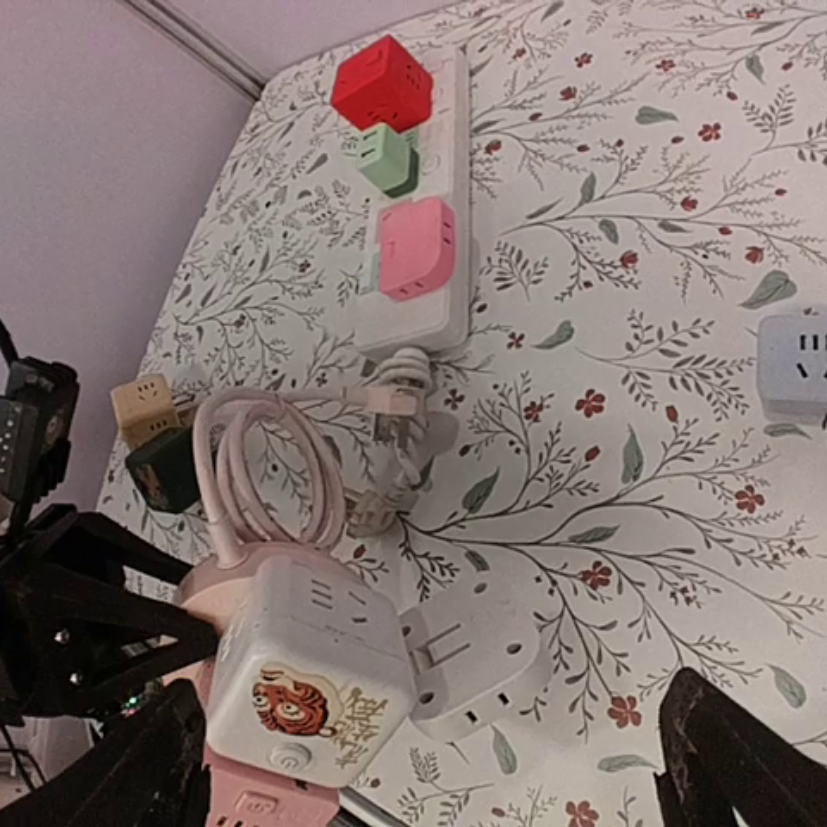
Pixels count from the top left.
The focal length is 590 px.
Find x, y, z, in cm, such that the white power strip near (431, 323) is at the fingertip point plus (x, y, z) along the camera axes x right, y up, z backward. (0.3, 10.8, -27.6)
